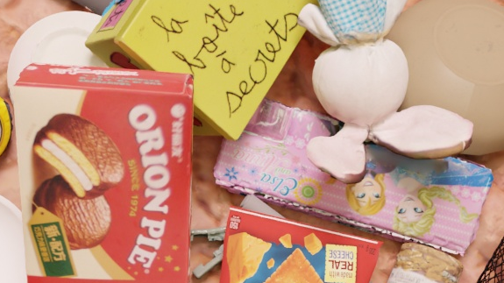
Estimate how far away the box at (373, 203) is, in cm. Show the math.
Endpoints: (221, 143), (479, 221)
Real span ≈ 22.6 cm
Apparent span = √((479 − 221)² + (221 − 143)²) = 270 px
Focal length ≈ 800 px
Distance from the camera = focal length × real span / apparent span = 800 × 22.6 / 270 = 67.0 cm
